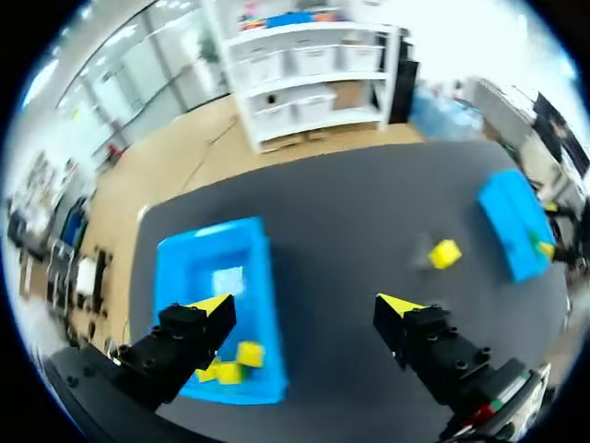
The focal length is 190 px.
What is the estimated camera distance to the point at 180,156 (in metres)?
1.63

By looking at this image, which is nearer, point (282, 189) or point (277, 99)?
point (282, 189)

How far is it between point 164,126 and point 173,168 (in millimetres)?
1387

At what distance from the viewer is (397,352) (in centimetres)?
6.9

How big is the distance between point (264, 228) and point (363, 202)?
0.17 metres

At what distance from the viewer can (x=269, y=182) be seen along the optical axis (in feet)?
1.18

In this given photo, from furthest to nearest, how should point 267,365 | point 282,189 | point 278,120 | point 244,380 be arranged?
point 278,120, point 282,189, point 244,380, point 267,365

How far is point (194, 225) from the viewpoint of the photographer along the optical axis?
33.0 centimetres

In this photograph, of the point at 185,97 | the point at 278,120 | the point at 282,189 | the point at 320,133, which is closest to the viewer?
the point at 282,189

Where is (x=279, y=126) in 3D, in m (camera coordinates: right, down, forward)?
(-0.184, -0.752, 1.336)

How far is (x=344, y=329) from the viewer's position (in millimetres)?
231

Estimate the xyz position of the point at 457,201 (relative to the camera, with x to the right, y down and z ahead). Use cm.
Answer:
(31.3, -4.9, 30.2)

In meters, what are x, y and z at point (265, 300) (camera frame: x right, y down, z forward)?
(-0.043, 0.082, 0.200)

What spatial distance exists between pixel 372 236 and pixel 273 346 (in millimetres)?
212

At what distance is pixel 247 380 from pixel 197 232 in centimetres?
22.6

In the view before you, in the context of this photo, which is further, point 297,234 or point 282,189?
point 282,189

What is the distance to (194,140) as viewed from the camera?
1730 mm

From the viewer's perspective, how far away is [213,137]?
168.4 cm

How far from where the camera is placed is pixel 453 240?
0.27 m

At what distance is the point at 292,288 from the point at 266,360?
0.373ft

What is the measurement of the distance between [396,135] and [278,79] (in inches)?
43.26

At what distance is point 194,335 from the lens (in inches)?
2.37
